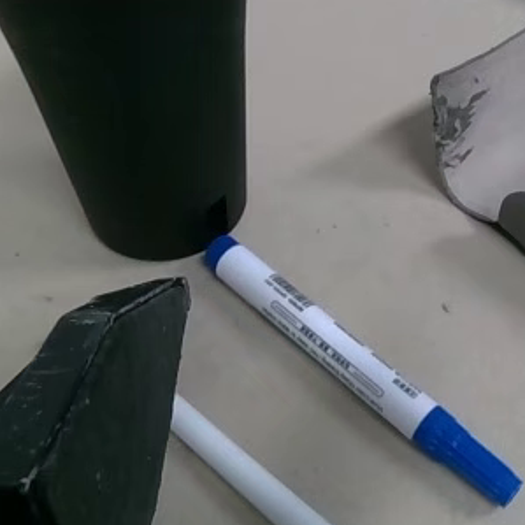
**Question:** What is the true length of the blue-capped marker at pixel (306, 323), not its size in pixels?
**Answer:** 12.1 centimeters

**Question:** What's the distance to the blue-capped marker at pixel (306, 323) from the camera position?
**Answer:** 21.1 centimeters

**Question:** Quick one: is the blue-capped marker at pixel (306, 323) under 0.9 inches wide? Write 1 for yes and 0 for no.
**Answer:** 1

